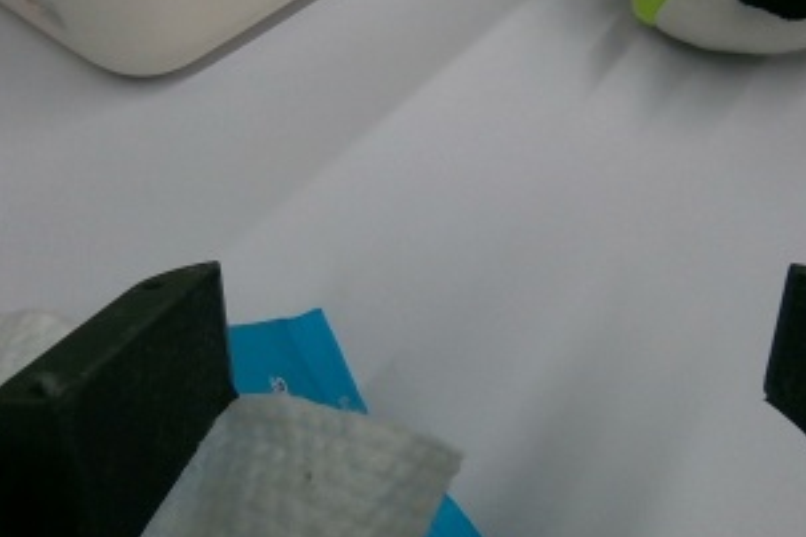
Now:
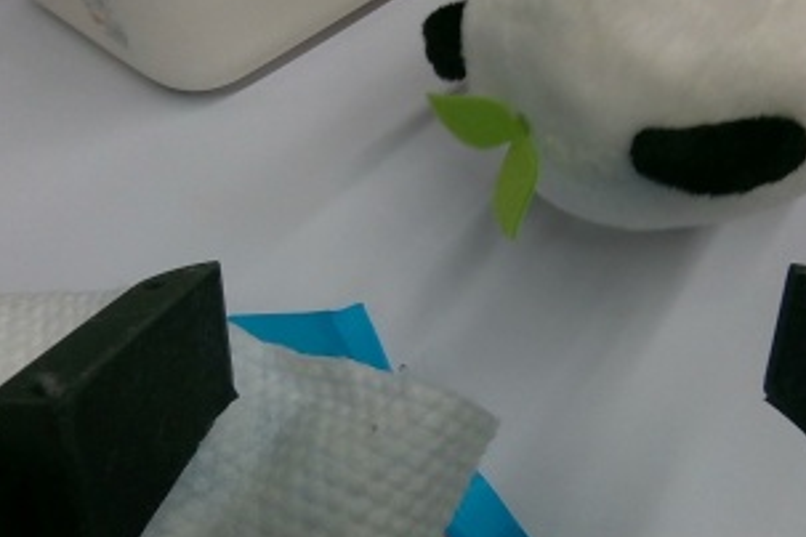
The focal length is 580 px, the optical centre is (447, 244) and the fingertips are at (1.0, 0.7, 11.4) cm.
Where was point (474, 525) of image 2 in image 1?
out of view
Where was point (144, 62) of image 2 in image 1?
[86, 44]
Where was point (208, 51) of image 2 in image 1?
[156, 31]
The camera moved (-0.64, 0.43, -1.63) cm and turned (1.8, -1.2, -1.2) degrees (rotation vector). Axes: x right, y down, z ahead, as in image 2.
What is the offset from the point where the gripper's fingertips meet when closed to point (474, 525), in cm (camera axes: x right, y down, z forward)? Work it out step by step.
In image 1: out of view, so can't triangulate
Depth by eye ≈ 14.4 cm
Right of the camera = (x − centre x) × depth / focal length = (474 − 447) × 14.4 / 580 = 0.7 cm
Down from the camera = (y − centre y) × depth / focal length = (525 − 244) × 14.4 / 580 = 7.0 cm
Offset = (right, down, depth) − fingertips = (0.7, 7.0, 14.4) − (1.0, 0.7, 11.4) = (-0.3, 6.3, 3.0) cm
Between the fingers? no
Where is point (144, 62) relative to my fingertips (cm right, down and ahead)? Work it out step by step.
In image 1: (86, 44)
Lens distortion: small
Without the rotation = (86, 44) rotated by (-1.8, 1.2, 1.2) degrees = (110, 59)
Shift in x = 110 − 144 = -34 px
Pixels from centre = 110 − 447 = -337 px
Depth = (focal length × move right − pixels from centre × move ahead) / shift = (580 × (-0.64) − (-337) × (-1.63)) / (-34) = (-371.2 − 549.31) / (-34) = -920.51 / (-34) = 27.1 cm
Right of the camera ≈ -14.3 cm
Down from the camera ≈ -8.6 cm
Offset = (right, down, depth) − fingertips = (-14.3, -8.6, 27.1) − (1.0, 0.7, 11.4) = (-15.3, -9.3, 15.7) cm
Between the fingers? no
